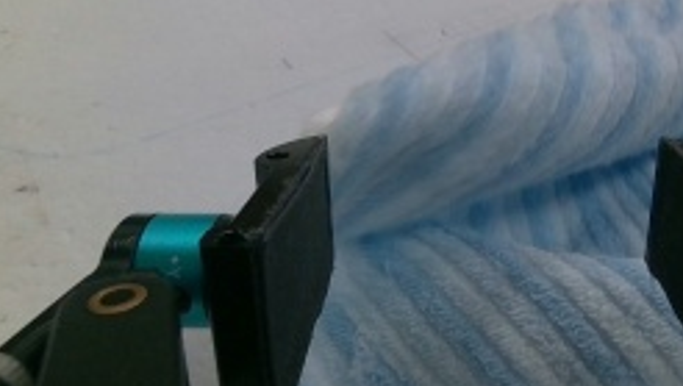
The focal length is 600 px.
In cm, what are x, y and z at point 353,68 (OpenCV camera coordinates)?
(0.5, -4.4, 21.1)

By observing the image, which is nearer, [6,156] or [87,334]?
[87,334]

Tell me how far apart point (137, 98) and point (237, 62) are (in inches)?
1.34

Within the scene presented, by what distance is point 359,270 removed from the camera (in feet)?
0.486

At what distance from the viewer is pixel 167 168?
0.572 feet

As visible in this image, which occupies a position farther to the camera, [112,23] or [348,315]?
[112,23]

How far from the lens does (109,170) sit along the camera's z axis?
0.172 metres

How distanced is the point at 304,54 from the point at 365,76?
2.3 cm

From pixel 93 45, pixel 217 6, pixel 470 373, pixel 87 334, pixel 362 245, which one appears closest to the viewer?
pixel 87 334

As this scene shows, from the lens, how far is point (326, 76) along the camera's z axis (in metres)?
0.206

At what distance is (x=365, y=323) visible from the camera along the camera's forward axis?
13.4cm

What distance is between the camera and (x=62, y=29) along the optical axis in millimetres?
206

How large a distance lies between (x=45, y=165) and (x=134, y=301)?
0.379 ft

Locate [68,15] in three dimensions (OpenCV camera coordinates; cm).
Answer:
(-8.9, -5.9, 21.0)

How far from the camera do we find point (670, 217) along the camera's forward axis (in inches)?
3.52

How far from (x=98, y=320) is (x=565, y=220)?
0.135m

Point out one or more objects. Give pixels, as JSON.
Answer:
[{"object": "towel", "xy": [567, 123]}]

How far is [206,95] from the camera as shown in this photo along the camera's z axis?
19.4cm
